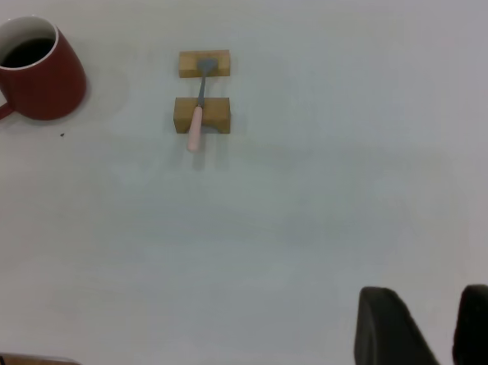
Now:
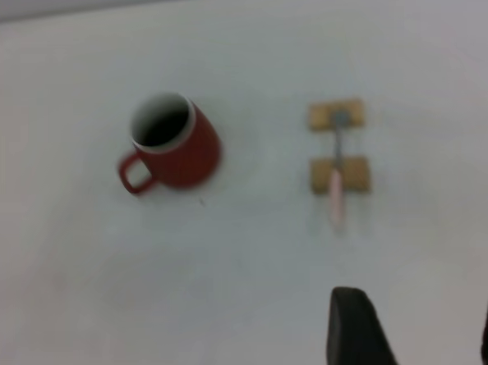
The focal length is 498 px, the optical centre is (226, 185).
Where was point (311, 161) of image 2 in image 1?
[176, 100]
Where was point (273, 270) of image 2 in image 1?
[131, 199]
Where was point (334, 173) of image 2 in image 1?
[196, 109]
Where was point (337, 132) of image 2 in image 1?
[203, 78]
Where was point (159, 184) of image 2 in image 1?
[17, 115]
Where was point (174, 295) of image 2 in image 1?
[24, 223]
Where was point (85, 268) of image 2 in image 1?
out of view
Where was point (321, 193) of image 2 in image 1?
[184, 132]
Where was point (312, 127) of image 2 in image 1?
[180, 73]
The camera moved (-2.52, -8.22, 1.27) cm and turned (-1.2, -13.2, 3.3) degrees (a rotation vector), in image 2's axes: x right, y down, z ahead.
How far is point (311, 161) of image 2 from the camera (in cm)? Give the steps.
In image 1: (176, 100)
Lens distortion: small
With the camera's turn undone = (176, 100) rotated by (1.2, 13.2, -3.3) degrees = (286, 89)
Parallax in y = 89 - 161 = -72 px
Pixels from centre = 89 - 185 = -96 px
Depth = (focal length * move down - pixels from centre * move ahead) / parallax = (498 * (-8.22) - (-96) * 1.27) / (-72) = (-4093.56 - (-121.92)) / (-72) = -3971.64 / (-72) = 55.2 cm
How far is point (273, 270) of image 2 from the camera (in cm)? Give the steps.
In image 1: (131, 199)
Lens distortion: small
With the camera's turn undone = (131, 199) rotated by (1.2, 13.2, -3.3) degrees = (247, 190)
Parallax in y = 190 - 270 = -80 px
Pixels from centre = 190 - 185 = 5 px
Depth = (focal length * move down - pixels from centre * move ahead) / parallax = (498 * (-8.22) - 5 * 1.27) / (-80) = (-4093.56 - 6.35) / (-80) = -4099.91 / (-80) = 51.2 cm
